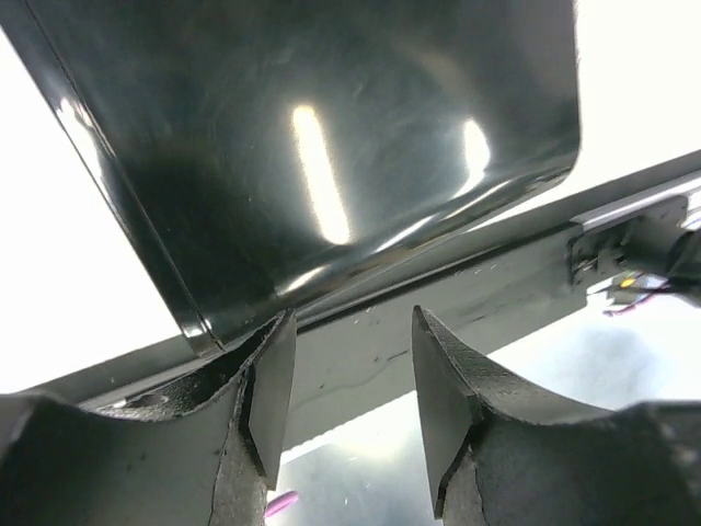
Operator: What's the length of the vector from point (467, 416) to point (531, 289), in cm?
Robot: 44.5 centimetres or so.
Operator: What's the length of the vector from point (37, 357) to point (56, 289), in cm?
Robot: 5.3 centimetres or so.
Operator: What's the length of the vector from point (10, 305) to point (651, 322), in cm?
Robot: 73.4 centimetres or so.
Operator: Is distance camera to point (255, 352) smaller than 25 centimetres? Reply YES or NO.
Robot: YES
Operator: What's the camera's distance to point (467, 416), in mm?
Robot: About 77 millimetres.
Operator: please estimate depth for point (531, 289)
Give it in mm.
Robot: It's 484 millimetres away.
